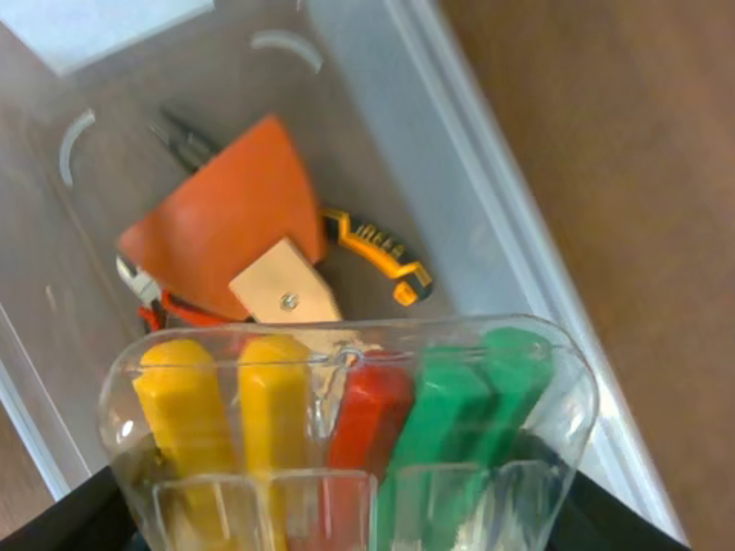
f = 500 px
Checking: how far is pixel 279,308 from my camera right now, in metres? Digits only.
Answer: 0.226
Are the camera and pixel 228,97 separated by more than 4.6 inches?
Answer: yes
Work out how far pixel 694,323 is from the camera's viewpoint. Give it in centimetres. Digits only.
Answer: 30.4
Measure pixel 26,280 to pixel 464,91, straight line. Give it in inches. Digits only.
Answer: 9.1
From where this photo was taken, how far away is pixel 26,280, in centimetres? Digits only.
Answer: 24.4
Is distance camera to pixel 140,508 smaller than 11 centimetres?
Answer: yes
